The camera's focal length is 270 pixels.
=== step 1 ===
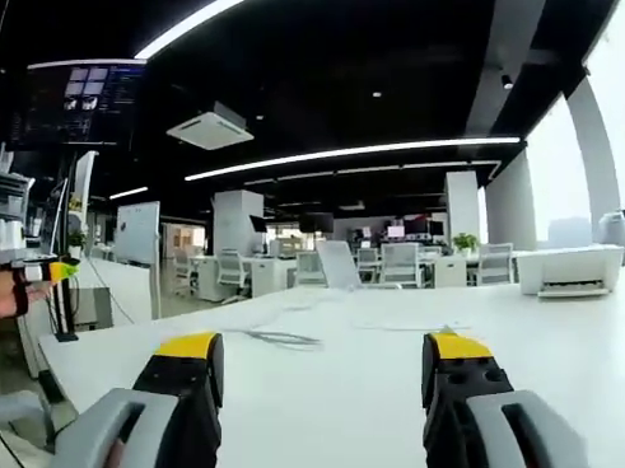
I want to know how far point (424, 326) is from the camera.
0.59 m.

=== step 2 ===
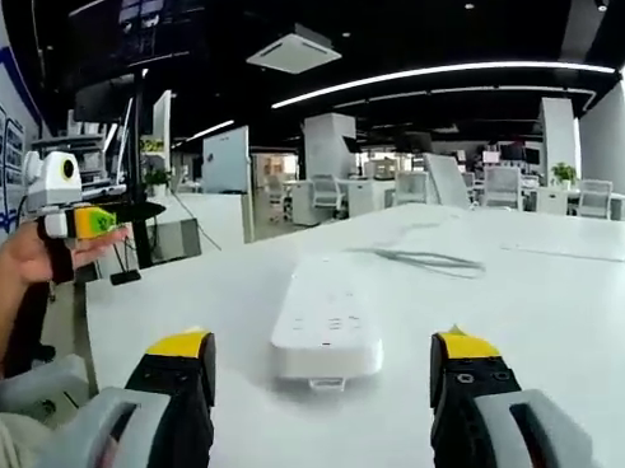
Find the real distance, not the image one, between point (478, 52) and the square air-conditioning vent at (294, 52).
2.76 m.

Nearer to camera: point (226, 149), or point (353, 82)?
Point (226, 149).

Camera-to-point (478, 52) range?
2.77 m.

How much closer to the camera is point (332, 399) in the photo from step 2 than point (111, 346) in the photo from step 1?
0.22 m.

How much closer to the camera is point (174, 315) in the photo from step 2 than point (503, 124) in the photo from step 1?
2.97 m.

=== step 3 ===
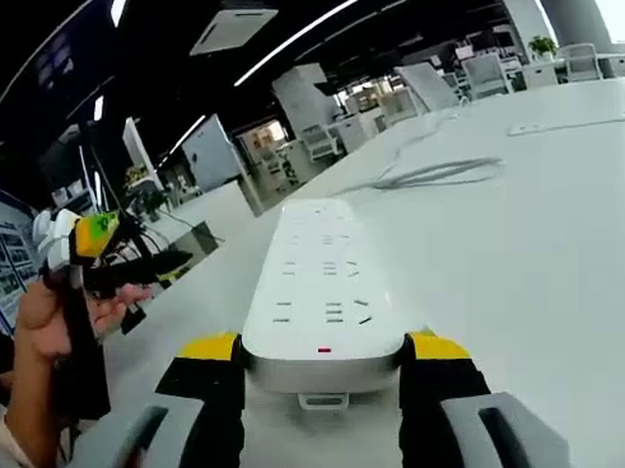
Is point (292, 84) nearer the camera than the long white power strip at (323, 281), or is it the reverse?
The long white power strip at (323, 281).

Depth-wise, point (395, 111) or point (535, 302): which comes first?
Point (535, 302).

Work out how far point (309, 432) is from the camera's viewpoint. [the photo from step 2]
0.12 m.

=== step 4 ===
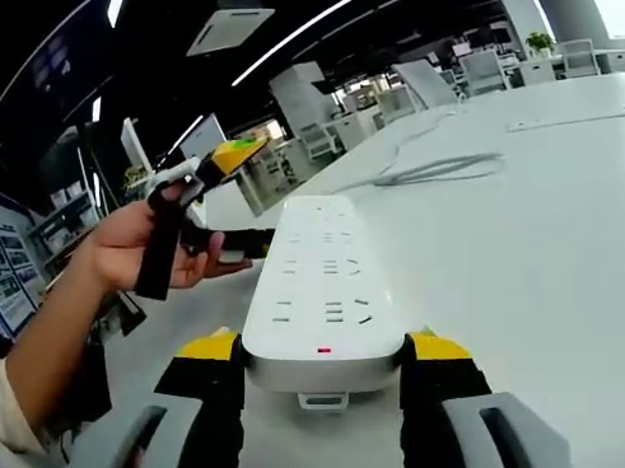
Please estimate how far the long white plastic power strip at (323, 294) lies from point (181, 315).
0.23 m.

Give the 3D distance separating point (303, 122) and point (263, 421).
6.44 m.

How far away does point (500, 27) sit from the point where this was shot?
3.23 m.

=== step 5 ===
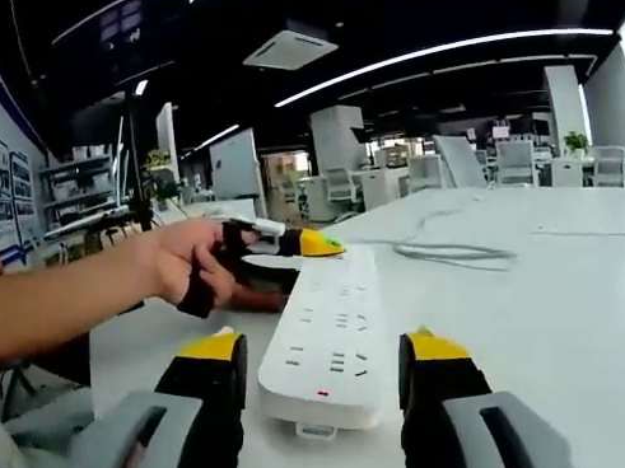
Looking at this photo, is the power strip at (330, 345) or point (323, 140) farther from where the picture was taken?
Point (323, 140).

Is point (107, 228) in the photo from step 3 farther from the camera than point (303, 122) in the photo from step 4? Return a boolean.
False

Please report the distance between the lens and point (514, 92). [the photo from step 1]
2.39 m.

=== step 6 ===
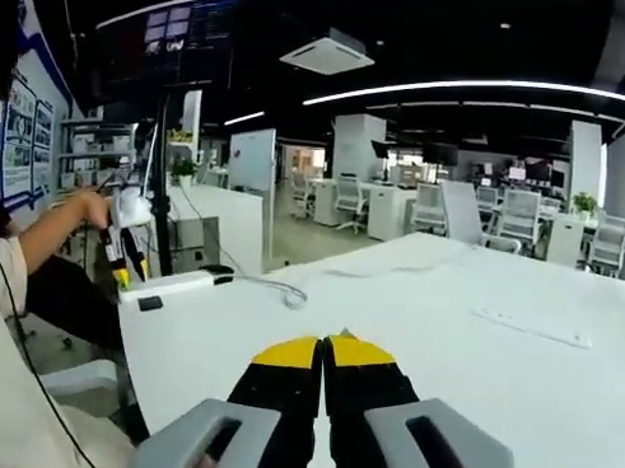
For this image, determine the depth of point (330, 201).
4.43 m.

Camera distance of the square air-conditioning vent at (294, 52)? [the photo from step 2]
2.82 m.

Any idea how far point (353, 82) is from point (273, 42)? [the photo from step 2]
1.97 m.

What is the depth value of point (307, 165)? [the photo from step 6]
5.09 m.

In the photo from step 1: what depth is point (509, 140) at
3.32 m.

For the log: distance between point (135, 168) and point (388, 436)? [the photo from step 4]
3.82 m.

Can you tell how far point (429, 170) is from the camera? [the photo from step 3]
0.33 m.

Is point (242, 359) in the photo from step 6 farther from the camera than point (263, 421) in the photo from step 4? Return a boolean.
True

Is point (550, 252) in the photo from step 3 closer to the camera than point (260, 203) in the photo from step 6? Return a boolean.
True

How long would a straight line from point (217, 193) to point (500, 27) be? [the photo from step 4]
6.22 m.

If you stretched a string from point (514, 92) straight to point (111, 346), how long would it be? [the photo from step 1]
4.17 m.

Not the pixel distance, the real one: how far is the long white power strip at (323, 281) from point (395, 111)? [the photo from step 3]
3.57 m.

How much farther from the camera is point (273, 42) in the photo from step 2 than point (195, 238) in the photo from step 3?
0.67 m.

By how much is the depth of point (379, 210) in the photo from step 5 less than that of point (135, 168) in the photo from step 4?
2.15 m.

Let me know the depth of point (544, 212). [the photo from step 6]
2.20 m.

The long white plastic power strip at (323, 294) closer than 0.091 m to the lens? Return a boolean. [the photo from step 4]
False

